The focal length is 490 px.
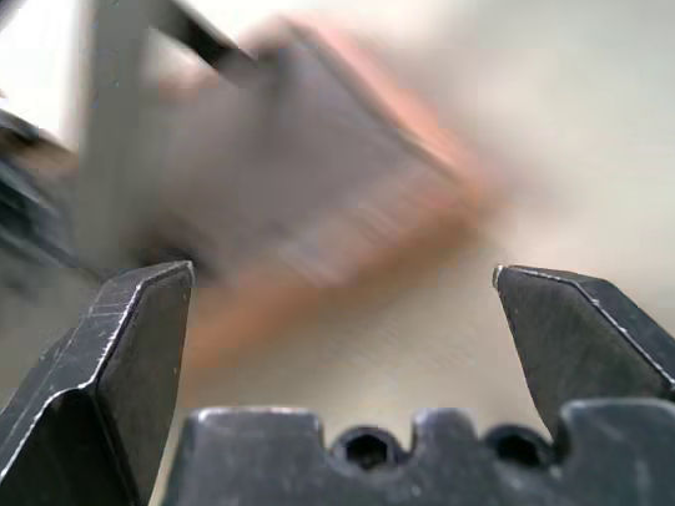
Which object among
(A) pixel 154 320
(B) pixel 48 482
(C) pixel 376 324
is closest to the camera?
(B) pixel 48 482

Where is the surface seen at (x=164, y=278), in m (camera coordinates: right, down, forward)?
(-0.029, 0.004, 0.082)

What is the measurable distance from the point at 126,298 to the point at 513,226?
0.109m

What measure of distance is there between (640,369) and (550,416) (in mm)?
26

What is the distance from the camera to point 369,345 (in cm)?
14.5

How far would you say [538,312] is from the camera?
91mm

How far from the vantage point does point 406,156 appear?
15.6cm

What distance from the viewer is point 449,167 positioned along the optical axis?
14.9 cm

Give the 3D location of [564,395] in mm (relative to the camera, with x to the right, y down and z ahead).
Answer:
(38, 24, 82)

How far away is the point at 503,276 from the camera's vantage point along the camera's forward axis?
0.103 meters

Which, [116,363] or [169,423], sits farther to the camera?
[169,423]

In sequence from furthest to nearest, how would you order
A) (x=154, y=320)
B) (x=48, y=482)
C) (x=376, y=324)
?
(x=376, y=324) > (x=154, y=320) > (x=48, y=482)

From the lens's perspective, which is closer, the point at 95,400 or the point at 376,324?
the point at 95,400

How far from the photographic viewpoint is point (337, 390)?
143mm

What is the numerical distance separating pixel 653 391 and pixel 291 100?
16.9cm

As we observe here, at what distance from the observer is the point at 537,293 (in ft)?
0.297

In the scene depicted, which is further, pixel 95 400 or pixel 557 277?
pixel 557 277

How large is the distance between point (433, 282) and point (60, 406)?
0.108m

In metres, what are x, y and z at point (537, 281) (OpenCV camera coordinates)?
(0.036, 0.005, 0.090)

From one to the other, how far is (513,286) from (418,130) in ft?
0.250

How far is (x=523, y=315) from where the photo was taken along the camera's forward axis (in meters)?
0.097

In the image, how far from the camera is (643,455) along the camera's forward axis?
1.97 inches

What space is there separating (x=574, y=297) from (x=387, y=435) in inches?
1.54
